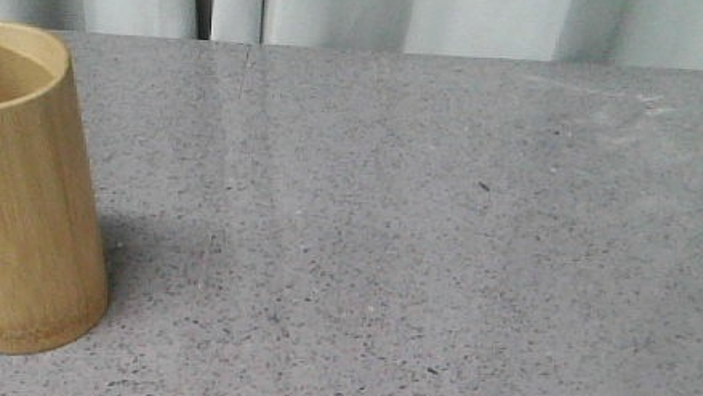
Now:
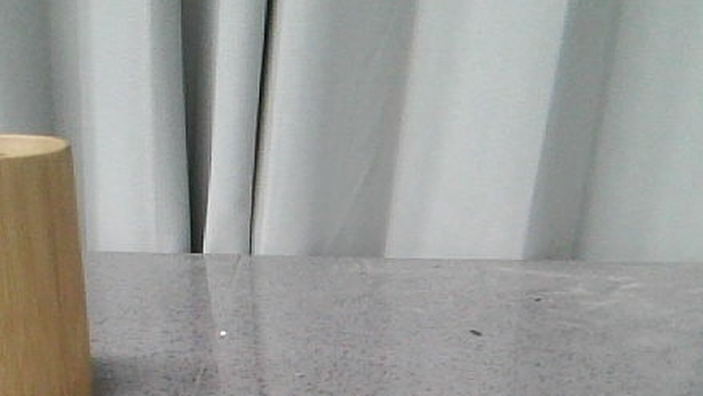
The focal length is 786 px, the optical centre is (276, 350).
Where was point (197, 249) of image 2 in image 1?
[204, 33]
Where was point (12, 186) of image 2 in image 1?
[16, 133]
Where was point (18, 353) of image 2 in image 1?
[36, 276]
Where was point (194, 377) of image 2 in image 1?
[203, 249]
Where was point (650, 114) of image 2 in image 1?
out of view
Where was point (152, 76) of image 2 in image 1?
out of view
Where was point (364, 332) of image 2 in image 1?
[372, 182]
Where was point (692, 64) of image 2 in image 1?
out of view
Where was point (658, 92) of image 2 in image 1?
out of view
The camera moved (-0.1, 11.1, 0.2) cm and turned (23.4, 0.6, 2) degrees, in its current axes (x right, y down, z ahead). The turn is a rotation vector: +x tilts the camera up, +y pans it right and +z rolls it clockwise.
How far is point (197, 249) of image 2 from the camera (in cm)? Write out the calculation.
In image 1: (204, 33)
Lens distortion: small
Without the rotation = (204, 33) rotated by (-23.4, -0.6, -2) degrees = (196, 372)
Parallax in y = 372 - 249 = 123 px
Pixels from centre = 372 - 350 = 22 px
Depth = (focal length * move down - pixels from centre * move ahead) / parallax = (786 * 11.1 - 22 * 0.2) / 123 = (8724.6 - 4.4) / 123 = 8720.2 / 123 = 70.9 cm
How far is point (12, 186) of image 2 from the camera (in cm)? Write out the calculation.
In image 1: (16, 133)
Lens distortion: small
Without the rotation = (16, 133) rotated by (-23.4, -0.6, -2) degrees = (12, 469)
Parallax in y = 469 - 186 = 283 px
Pixels from centre = 469 - 350 = 119 px
Depth = (focal length * move down - pixels from centre * move ahead) / parallax = (786 * 11.1 - 119 * 0.2) / 283 = (8724.6 - 23.8) / 283 = 8700.8 / 283 = 30.7 cm
